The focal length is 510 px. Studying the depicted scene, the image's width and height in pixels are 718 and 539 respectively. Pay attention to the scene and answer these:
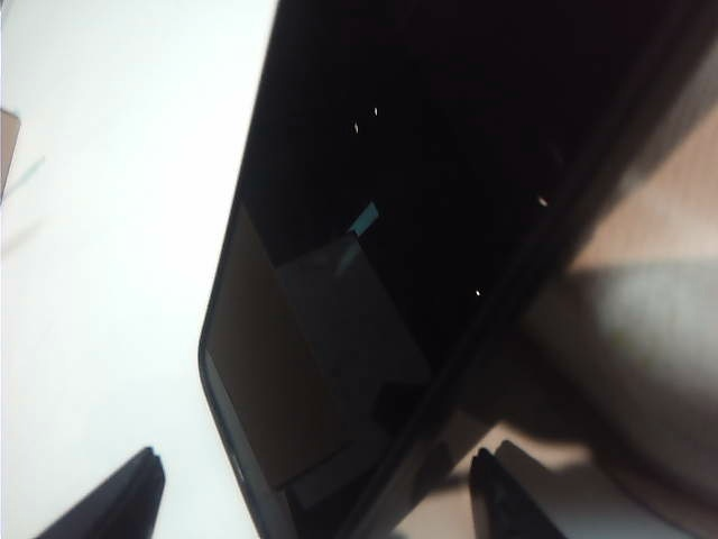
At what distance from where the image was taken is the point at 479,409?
11.6cm

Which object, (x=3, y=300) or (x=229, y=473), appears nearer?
(x=229, y=473)

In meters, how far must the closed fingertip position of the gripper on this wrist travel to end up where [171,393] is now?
0.105

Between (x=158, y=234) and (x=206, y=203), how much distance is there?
3.0 centimetres

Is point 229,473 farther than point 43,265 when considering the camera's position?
No

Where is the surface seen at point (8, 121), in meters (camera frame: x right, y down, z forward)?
(-0.239, -0.098, 0.342)

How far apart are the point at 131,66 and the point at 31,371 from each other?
0.536 feet

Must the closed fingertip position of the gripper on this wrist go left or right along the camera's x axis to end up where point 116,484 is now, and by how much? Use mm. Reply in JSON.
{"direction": "left", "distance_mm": 32}

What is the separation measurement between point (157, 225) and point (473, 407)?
16.0 cm

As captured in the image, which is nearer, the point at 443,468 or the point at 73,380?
the point at 443,468

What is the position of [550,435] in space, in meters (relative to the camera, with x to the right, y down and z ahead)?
(0.039, 0.035, 0.107)

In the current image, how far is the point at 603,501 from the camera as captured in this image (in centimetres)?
10.0

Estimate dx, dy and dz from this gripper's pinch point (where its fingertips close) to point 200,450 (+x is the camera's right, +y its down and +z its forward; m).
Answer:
(-0.045, 0.022, 0.070)

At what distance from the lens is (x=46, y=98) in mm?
335

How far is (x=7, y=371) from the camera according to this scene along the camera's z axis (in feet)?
0.846

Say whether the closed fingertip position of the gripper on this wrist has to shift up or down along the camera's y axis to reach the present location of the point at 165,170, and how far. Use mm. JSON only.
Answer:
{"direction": "up", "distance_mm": 80}

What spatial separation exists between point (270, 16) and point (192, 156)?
0.220 feet

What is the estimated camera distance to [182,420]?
0.574 feet

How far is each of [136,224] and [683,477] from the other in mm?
217

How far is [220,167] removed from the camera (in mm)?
204

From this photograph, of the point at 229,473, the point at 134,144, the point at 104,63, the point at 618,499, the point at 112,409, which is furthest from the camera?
the point at 104,63

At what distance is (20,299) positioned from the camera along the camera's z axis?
0.272m

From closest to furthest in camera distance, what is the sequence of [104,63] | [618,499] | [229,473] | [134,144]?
[618,499], [229,473], [134,144], [104,63]

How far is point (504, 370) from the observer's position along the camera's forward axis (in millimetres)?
114

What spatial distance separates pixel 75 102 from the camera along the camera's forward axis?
30.5 centimetres

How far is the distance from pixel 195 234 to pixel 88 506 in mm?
133

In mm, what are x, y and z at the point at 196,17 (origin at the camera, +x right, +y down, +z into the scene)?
(-82, -122, 250)
